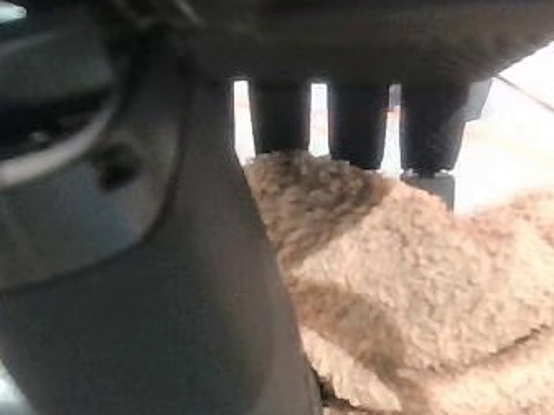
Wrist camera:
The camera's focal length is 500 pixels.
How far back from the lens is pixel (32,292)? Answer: approximately 2.1 inches
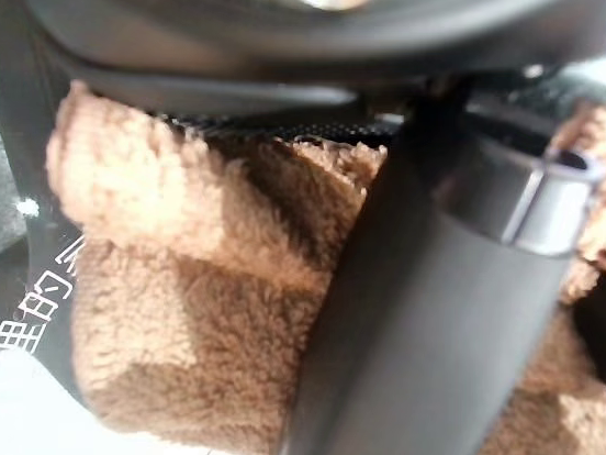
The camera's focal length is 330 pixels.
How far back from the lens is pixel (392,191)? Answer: approximately 2.4 inches
